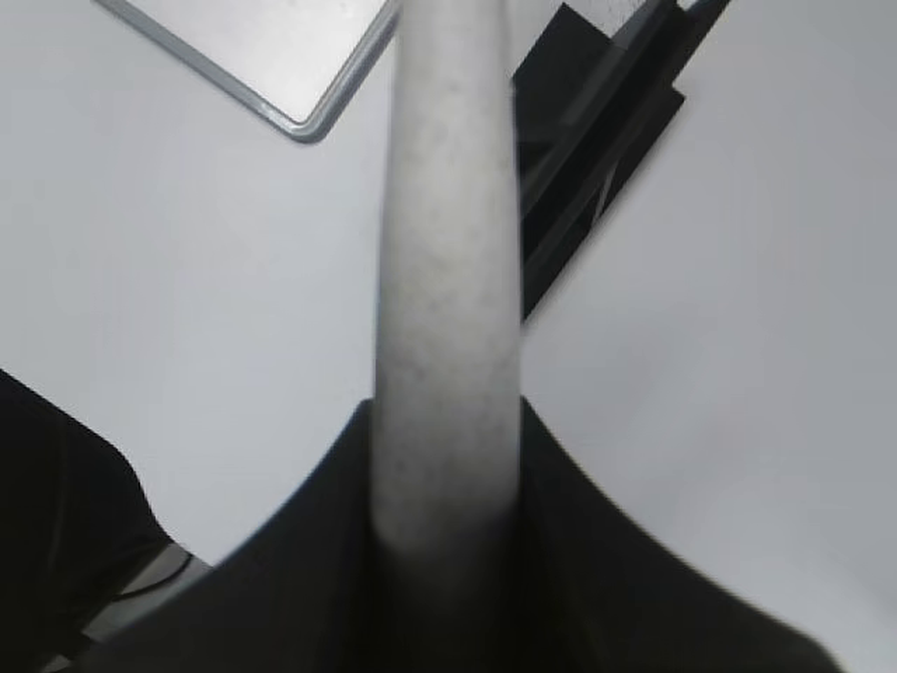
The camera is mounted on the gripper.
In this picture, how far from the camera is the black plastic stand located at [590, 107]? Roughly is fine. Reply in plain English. Roughly 23 centimetres from the viewpoint.
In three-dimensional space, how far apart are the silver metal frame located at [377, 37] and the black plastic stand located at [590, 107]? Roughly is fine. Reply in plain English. It comes to 15 centimetres.
